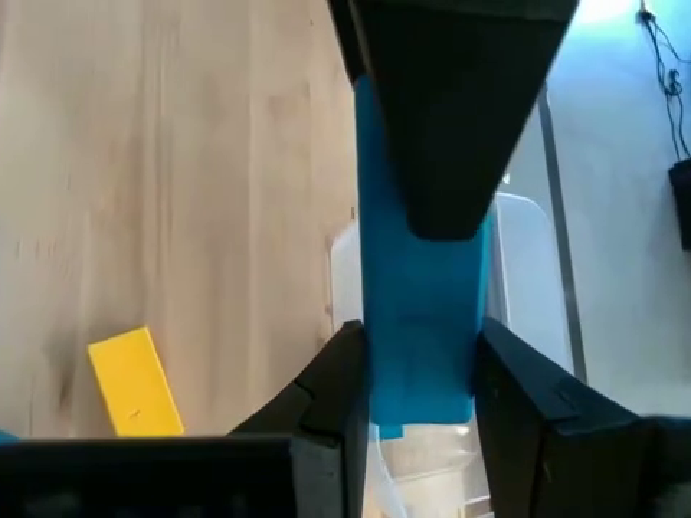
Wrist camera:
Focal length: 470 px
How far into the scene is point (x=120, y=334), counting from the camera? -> 0.256 m
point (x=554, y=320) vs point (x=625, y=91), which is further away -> point (x=625, y=91)
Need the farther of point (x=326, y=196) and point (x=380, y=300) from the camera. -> point (x=326, y=196)
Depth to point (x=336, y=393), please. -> 0.071 m
